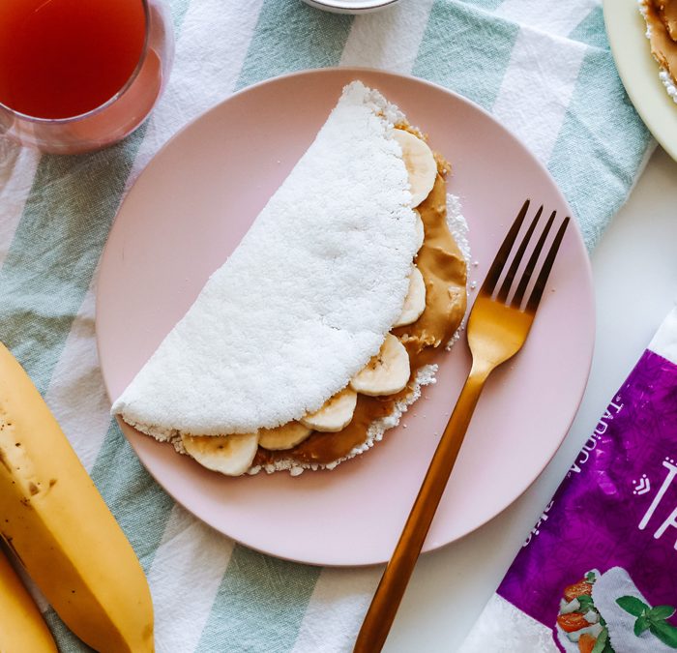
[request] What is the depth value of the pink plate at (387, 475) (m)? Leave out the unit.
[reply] 0.537
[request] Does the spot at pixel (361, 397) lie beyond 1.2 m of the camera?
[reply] no
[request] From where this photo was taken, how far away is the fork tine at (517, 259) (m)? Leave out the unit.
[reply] 0.534
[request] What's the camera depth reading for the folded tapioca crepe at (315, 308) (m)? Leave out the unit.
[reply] 0.528
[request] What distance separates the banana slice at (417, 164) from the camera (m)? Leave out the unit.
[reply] 0.539
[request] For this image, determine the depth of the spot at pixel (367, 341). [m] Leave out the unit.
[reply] 0.524
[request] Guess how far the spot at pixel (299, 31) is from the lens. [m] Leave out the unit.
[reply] 0.564
